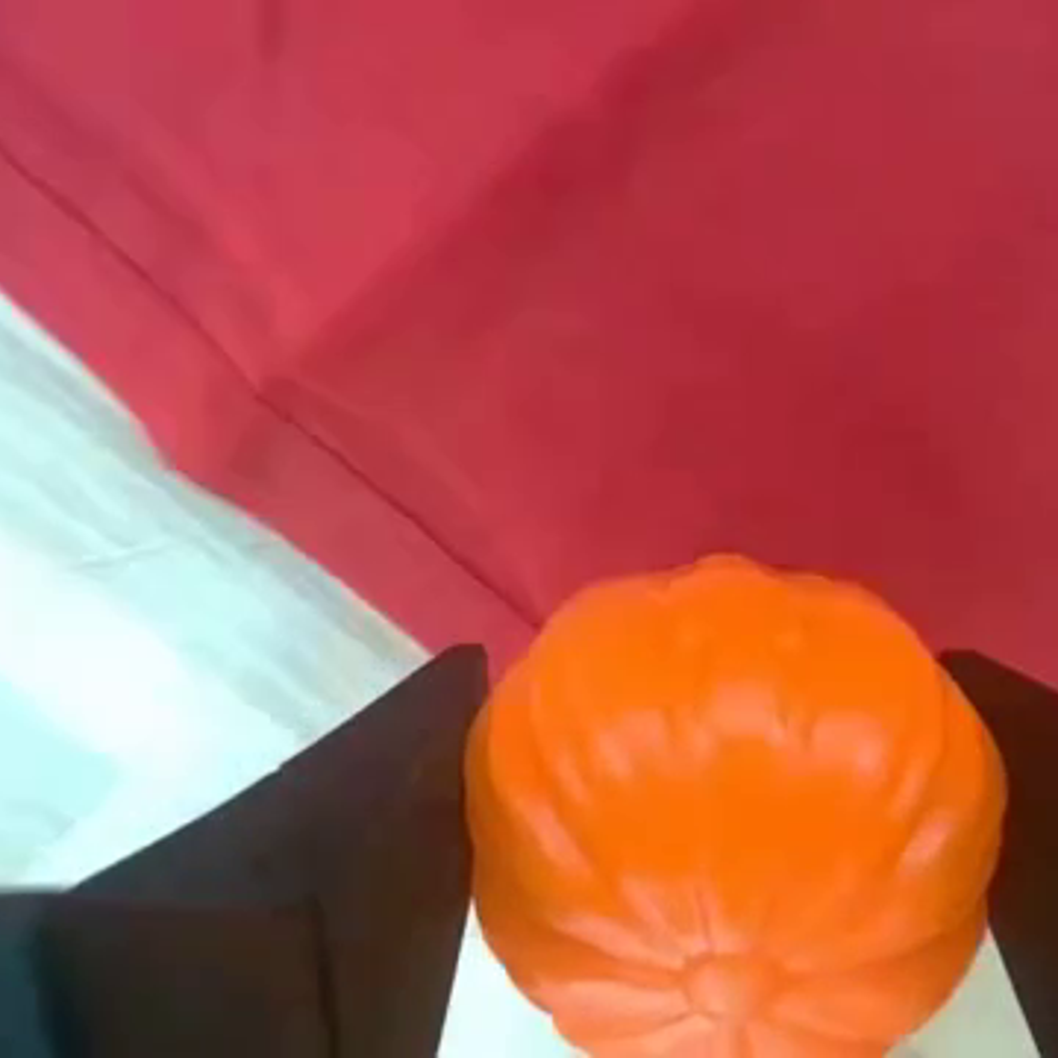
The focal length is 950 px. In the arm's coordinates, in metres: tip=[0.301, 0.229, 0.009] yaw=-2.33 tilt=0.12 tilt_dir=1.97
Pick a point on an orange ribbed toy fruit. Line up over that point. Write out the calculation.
Orange ribbed toy fruit: pixel (736, 794)
Where the gripper would land: (737, 686)
Offset right in the picture: about -0.002 m
Offset up in the picture: about 0.009 m, after correcting for the viewing angle (in raw pixels, the point is below the landing spot)
Picture right, in the arm's axes = (cos(yaw), sin(yaw)) = (cos(-2.33), sin(-2.33)) = (-0.688, -0.725)
Picture up, in the arm's axes = (-sin(yaw), cos(yaw)) = (0.725, -0.688)
Move = offset right * picture right + offset up * picture up = -0.002 * (-0.688, -0.725) + 0.009 * (0.725, -0.688) = (0.008, -0.005) m
Target = tip + move = (0.301, 0.229) + (0.008, -0.005) = (0.309, 0.224) m
Length of the move = sqrt(0.008^2 + (-0.005)^2) = 0.009 m
Already lined up (within 0.02 m)? 0.009 < 0.02, so yes
